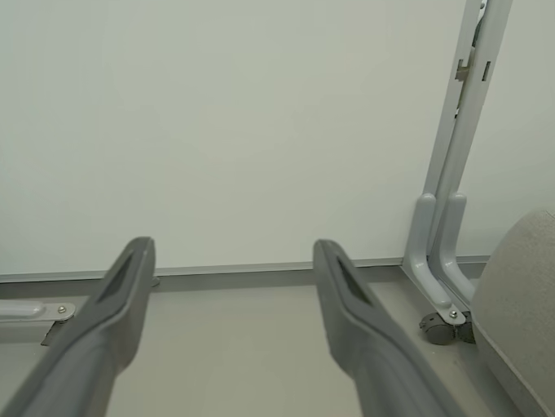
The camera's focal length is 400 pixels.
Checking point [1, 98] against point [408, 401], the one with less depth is point [408, 401].
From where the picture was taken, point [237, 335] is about 78.8 cm away.
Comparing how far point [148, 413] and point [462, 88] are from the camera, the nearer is point [148, 413].
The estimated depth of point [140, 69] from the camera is 66.4 cm.
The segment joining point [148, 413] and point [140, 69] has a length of 57.7 cm.
